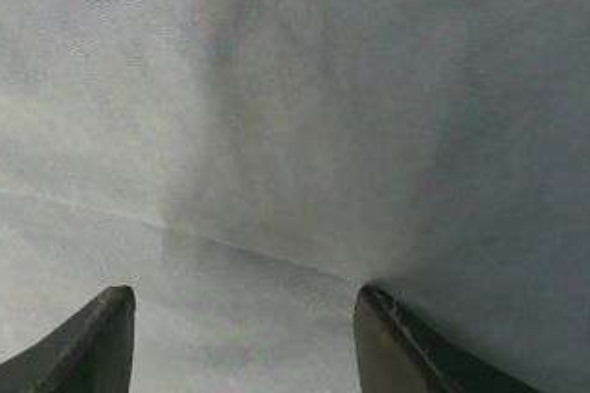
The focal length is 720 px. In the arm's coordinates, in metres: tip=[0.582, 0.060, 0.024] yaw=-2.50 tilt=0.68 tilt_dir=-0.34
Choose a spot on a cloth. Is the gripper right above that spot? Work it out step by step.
Cloth: pixel (241, 41)
Spot straight below the gripper: (268, 279)
Offset right in the picture ≈ -0.005 m
Offset up in the picture ≈ 0.051 m
Picture right, in the arm's axes = (cos(yaw), sin(yaw)) = (cos(-2.50), sin(-2.50)) = (-0.801, -0.598)
Picture up, in the arm's axes = (-sin(yaw), cos(yaw)) = (0.598, -0.801)
Move = offset right × picture right + offset up × picture up = -0.005 × (-0.801, -0.598) + 0.051 × (0.598, -0.801) = (0.035, -0.038) m
New position = tip + move = (0.582, 0.060) + (0.035, -0.038) = (0.617, 0.022) m
Distance to move = √(0.035² + (-0.038)²) = 0.052 m
Lined up (within 0.02 m)? 0.052 ≥ 0.02, so no
